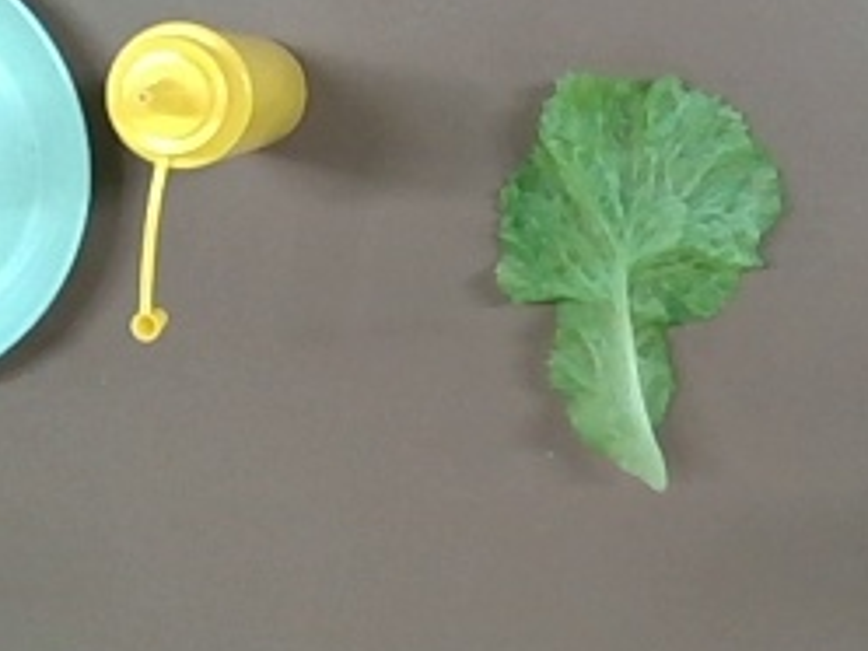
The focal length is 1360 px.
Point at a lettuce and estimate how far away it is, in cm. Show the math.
Location: (631, 229)
Endpoints: (558, 398), (690, 89)
Size in pixels = √((690 - 558)² + (398 - 89)²) = 336 px
Physical size ≈ 14.3 cm
Depth = focal length × physical size / size in pixels = 1360 × 14.3 / 336 = 57.9 cm
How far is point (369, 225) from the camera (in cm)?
58.8
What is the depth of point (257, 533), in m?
0.608
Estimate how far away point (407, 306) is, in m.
0.593
